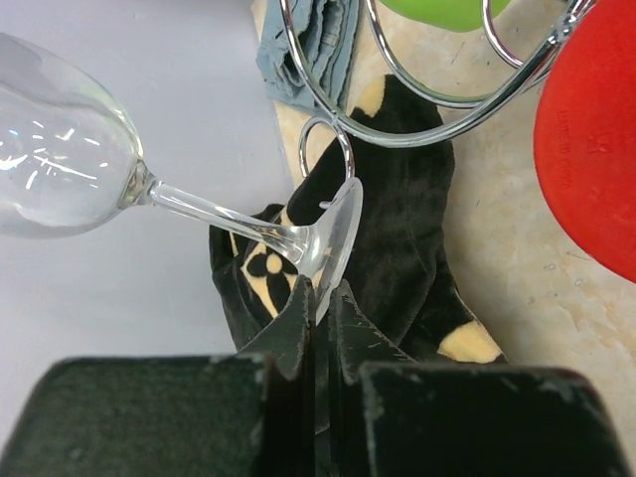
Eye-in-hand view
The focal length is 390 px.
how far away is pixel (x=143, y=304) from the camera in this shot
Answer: 53.9cm.
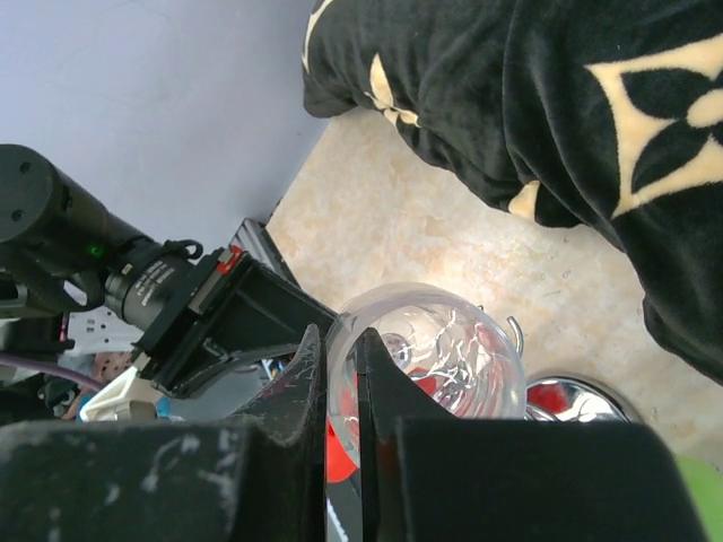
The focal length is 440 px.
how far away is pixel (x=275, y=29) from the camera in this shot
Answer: 69.3cm.
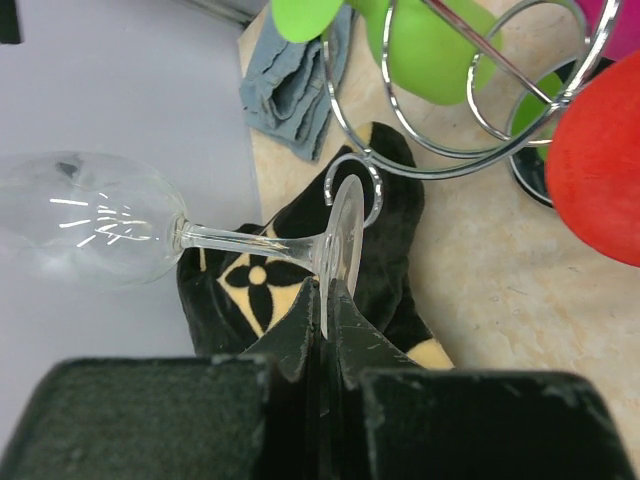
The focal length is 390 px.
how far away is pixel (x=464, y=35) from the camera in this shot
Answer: 20.3cm.
